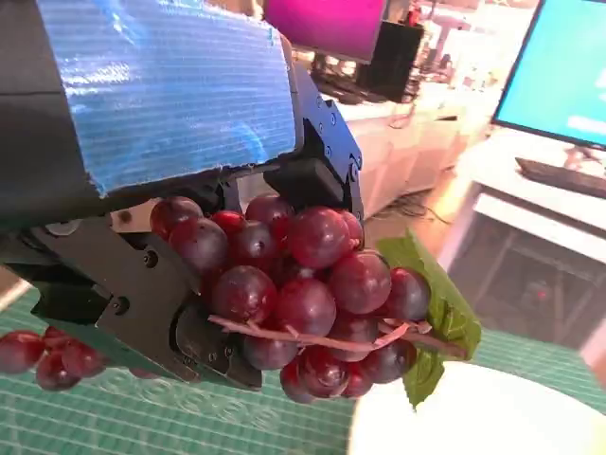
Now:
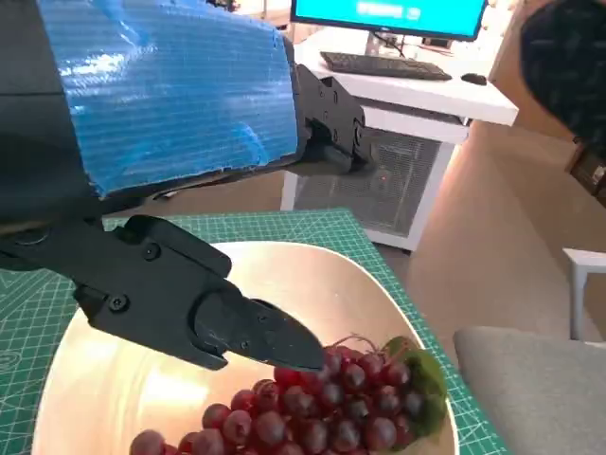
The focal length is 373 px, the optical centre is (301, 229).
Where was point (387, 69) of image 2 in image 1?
[593, 188]
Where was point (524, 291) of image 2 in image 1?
out of view
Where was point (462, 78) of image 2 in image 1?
out of view
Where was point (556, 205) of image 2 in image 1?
out of view
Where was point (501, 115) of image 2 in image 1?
out of view
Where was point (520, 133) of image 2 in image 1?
out of view
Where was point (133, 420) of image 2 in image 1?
out of view
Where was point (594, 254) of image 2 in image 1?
out of view
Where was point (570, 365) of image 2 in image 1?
out of view
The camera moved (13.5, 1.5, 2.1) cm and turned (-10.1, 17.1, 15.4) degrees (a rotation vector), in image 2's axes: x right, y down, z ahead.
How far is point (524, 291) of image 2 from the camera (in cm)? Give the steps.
Match in image 1: out of view, so can't triangulate
Estimated depth ≈ 151.0 cm
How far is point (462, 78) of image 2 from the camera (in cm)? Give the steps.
Match in image 1: out of view, so can't triangulate
Estimated depth ≈ 126.5 cm
